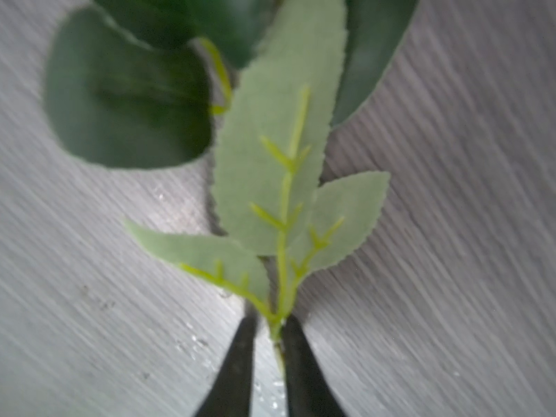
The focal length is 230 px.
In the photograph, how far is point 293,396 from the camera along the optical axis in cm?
6.2

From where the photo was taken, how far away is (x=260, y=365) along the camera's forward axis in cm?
10.6

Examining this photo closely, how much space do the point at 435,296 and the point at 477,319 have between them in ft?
0.062

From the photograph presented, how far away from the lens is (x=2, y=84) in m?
0.069

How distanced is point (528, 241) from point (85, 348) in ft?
0.607

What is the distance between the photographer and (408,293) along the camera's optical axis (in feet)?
0.296

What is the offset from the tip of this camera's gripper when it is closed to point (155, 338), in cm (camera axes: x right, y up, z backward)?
(-5.0, -0.8, -0.9)

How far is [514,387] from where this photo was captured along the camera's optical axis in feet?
0.339

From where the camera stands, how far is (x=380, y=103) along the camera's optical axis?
0.225ft

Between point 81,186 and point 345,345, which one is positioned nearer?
point 81,186

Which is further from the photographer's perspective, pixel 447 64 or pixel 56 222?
pixel 56 222

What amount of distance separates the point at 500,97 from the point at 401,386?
4.31 inches

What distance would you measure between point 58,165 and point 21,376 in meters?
0.121

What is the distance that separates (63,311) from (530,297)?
18.8cm

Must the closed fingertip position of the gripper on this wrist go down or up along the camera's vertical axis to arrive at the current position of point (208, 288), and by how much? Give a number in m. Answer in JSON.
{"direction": "up", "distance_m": 0.018}

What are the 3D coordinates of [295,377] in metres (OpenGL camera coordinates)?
(0.005, -0.043, -0.066)

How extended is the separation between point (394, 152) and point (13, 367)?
20.3cm

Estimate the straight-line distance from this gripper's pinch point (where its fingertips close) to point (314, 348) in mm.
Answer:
23

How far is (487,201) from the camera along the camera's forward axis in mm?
77

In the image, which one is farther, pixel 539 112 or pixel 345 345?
pixel 345 345

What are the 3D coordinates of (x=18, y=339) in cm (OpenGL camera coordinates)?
(-12.7, -6.0, -11.0)

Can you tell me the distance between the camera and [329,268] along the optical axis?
0.287ft

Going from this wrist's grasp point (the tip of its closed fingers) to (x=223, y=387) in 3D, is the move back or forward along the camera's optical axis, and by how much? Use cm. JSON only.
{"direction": "back", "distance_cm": 3.4}

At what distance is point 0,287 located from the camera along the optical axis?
99 millimetres

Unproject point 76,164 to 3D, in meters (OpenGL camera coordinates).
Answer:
(-0.070, 0.014, -0.077)
